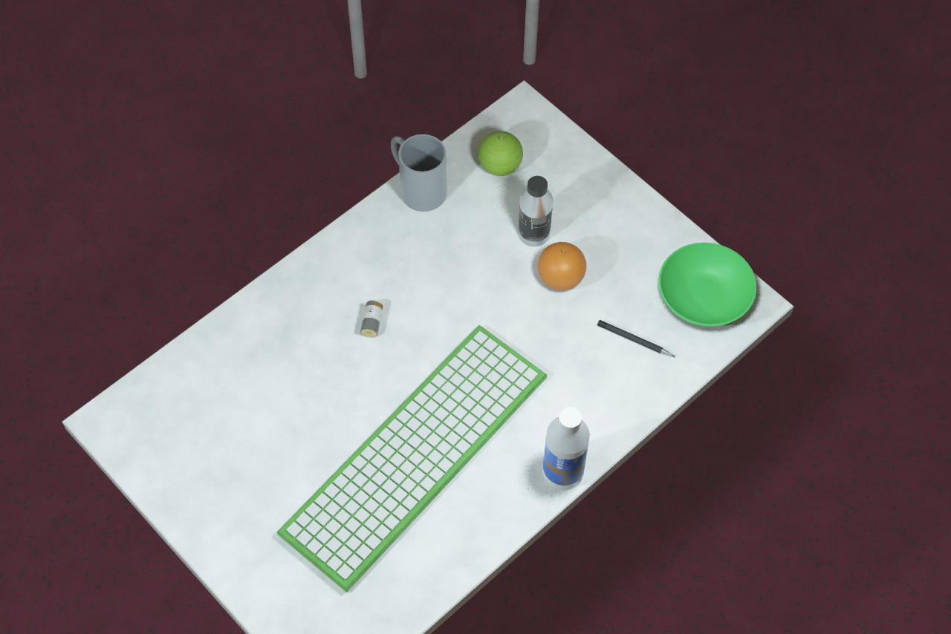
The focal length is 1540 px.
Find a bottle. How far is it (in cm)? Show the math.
Position in the image: (565, 450)
Edge pixels: (545, 445), (587, 451)
Apparent size = sqrt((587 - 545)^2 + (451 - 445)^2) = 42 px
True size ≈ 5.7 cm
Distance from the camera = focal length * true size / apparent size = 1540 * 5.7 / 42 = 209.0 cm
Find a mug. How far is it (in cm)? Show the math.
Position in the image: (421, 171)
Edge pixels: (417, 135), (424, 210)
Apparent size = sqrt((424 - 417)^2 + (210 - 135)^2) = 75 px
True size ≈ 11.8 cm
Distance from the camera = focal length * true size / apparent size = 1540 * 11.8 / 75 = 242.3 cm
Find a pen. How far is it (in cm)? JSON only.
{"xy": [633, 338], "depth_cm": 228.7}
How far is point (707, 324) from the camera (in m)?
2.262
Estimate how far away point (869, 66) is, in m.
3.460
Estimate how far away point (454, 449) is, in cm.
218.5
